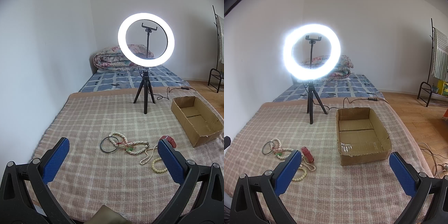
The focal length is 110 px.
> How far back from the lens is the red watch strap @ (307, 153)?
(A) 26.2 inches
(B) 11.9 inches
B
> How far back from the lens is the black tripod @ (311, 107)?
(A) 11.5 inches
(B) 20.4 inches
B
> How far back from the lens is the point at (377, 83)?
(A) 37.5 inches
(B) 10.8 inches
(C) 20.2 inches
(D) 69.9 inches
D
